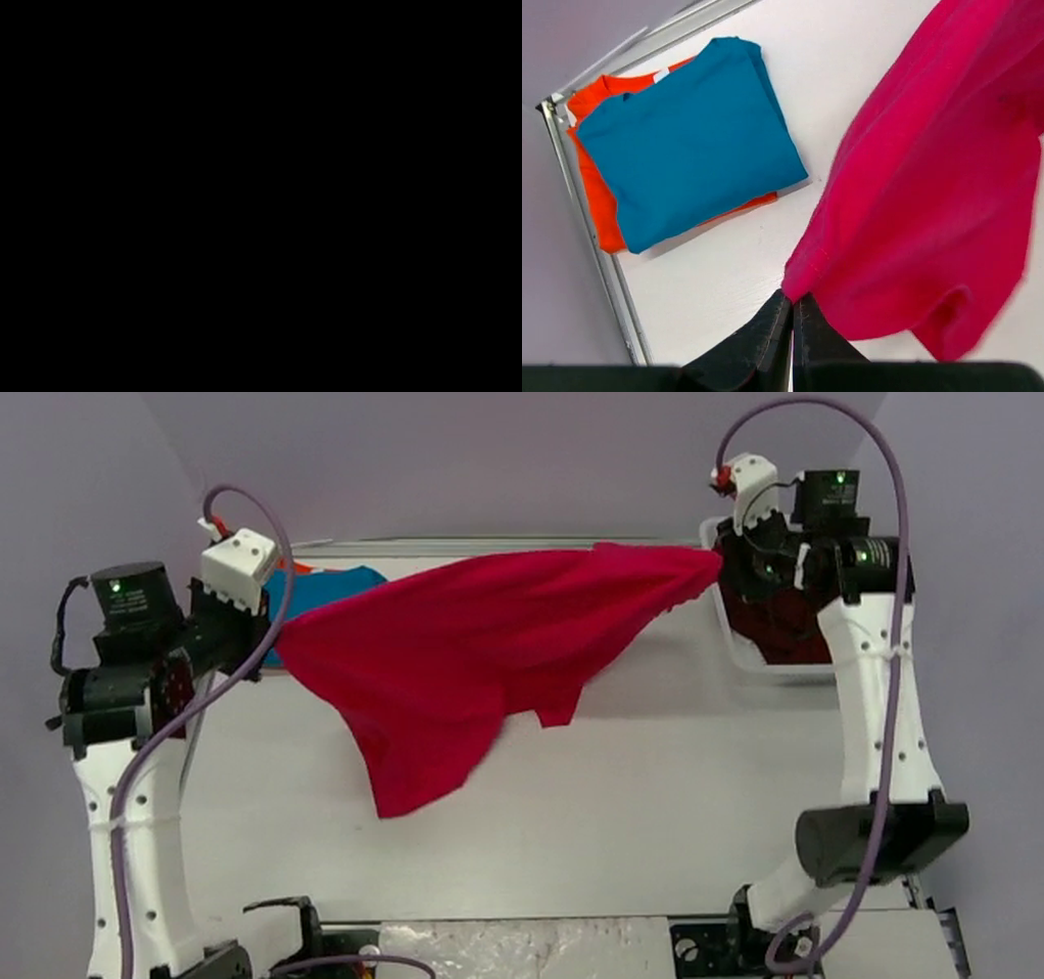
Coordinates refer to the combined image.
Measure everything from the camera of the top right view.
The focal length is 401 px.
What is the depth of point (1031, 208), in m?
0.451
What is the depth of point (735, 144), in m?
0.479
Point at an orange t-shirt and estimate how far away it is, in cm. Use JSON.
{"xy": [594, 204], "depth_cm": 51.4}
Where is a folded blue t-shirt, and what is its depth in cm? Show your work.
Pixel: (692, 152)
Edges: (603, 178), (776, 101)
Size in the image = sqrt((776 - 603)^2 + (178 - 101)^2) = 189 px
True size ≈ 24.2 cm
Distance = focal length * true size / size in the image = 401 * 24.2 / 189 = 51.3 cm
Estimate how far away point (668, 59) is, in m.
0.575
